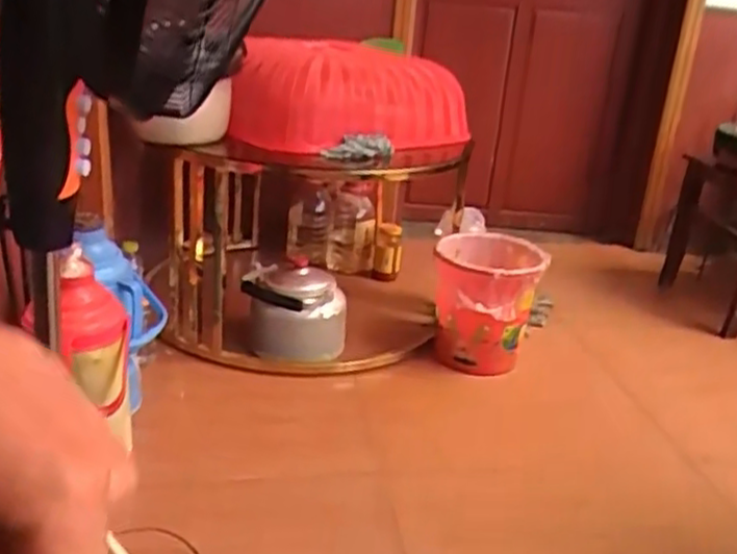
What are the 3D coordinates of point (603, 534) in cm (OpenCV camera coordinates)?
(37.1, 40.7, 120.2)

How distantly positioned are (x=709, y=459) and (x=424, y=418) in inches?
19.87

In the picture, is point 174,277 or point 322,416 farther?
point 174,277

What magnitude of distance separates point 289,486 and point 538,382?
22.76 inches

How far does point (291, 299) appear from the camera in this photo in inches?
60.20

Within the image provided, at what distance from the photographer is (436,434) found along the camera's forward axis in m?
1.36

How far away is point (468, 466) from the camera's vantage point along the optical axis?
1.30 meters

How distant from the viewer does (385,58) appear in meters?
1.43

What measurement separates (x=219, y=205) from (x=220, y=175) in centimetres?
9.1

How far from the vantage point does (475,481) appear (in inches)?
49.44

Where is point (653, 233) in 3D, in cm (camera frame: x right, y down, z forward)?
(93.9, -14.2, 251.0)

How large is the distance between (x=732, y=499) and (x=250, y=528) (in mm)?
786

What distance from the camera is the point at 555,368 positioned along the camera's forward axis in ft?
5.27

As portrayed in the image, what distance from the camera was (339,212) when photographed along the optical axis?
6.974 feet

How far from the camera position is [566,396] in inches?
58.80

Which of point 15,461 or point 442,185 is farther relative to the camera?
point 442,185

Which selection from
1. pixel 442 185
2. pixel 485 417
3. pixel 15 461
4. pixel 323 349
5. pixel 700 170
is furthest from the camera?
pixel 442 185

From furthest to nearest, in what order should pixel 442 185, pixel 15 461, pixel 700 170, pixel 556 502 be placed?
pixel 442 185 > pixel 700 170 > pixel 556 502 > pixel 15 461

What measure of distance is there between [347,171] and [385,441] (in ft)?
1.68

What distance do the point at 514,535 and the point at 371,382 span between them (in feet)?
1.58

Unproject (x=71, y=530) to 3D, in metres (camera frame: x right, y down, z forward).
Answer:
(-0.073, 0.063, 0.188)

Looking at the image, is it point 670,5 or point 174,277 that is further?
point 670,5

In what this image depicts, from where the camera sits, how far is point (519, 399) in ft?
4.88
